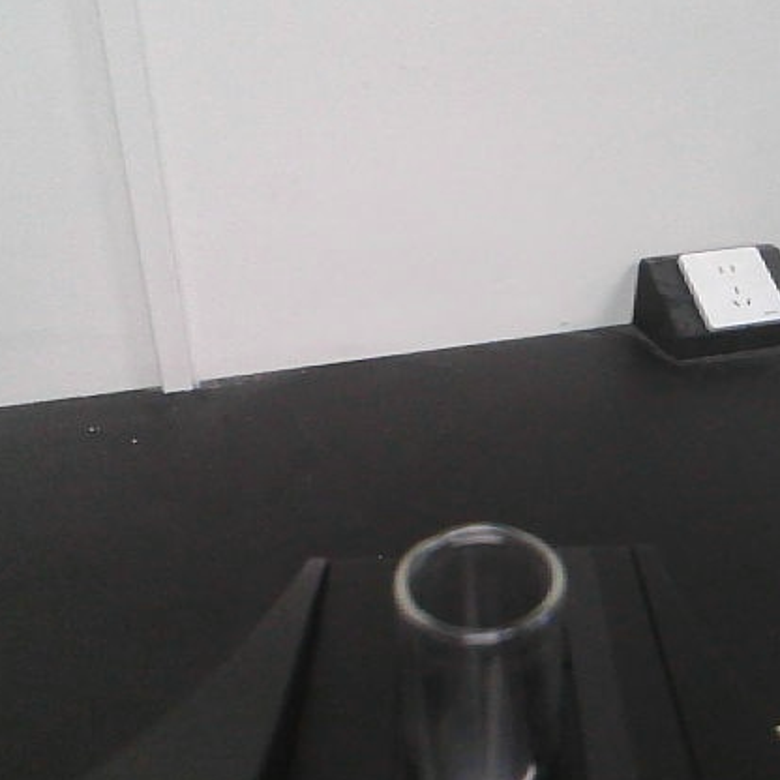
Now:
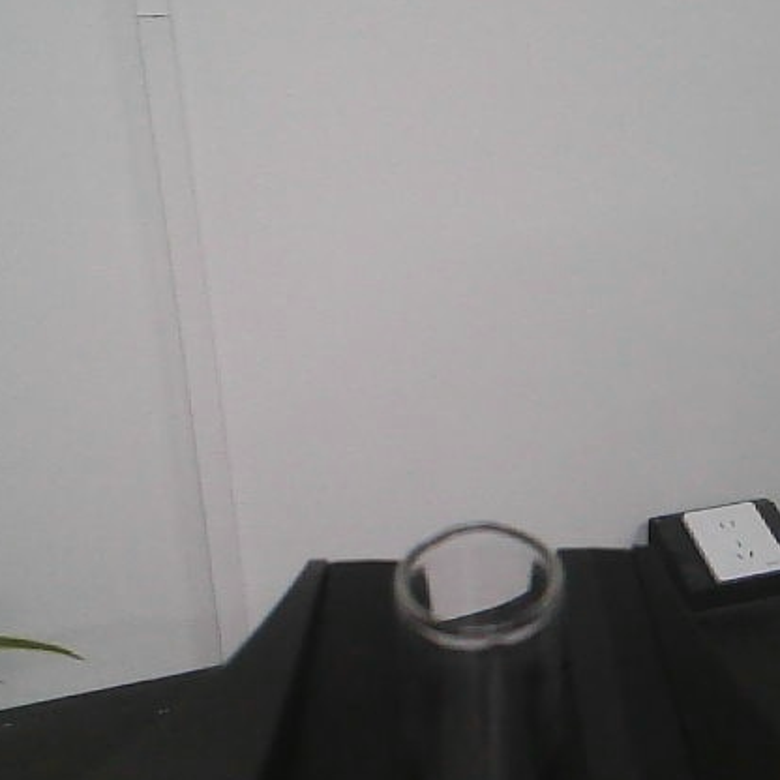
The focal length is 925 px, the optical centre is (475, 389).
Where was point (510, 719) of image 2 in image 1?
moved
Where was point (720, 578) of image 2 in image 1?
[713, 325]
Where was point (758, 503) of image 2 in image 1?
[762, 248]
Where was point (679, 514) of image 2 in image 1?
[675, 256]
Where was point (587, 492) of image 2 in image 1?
[577, 223]
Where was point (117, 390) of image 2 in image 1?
[20, 52]
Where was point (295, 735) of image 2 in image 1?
on the gripper
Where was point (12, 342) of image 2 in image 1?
out of view
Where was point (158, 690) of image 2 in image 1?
[92, 408]
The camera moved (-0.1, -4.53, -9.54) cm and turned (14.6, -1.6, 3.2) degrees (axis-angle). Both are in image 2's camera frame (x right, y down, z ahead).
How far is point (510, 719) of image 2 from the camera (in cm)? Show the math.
Same point in image 1: it moved, so can't triangulate
Estimated depth: about 9.0 cm
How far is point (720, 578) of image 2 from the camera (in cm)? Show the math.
Same point in image 1: (713, 325)
Lens distortion: small
Corrected for the turn = (713, 325) rotated by (-14.6, 1.6, -3.2) degrees = (747, 549)
Disparity in y = 549 - 578 = -29 px
Pixels from centre = 549 - 389 = 160 px
Depth = (focal length * move down - pixels from centre * move ahead) / disparity = (925 * (-4.53) - 160 * (-9.54)) / (-29) = (-4190.25 - (-1526.4)) / (-29) = -2663.85 / (-29) = 91.9 cm
